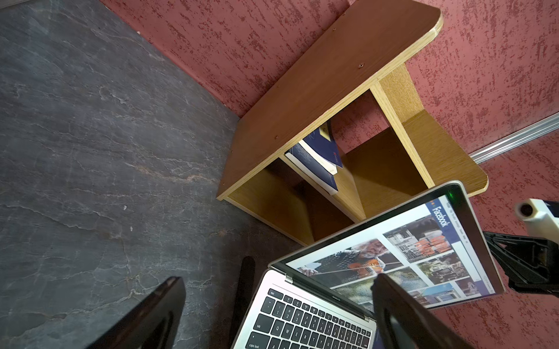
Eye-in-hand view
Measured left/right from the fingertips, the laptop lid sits 6.4 inches right.
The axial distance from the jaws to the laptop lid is 4.0 inches.
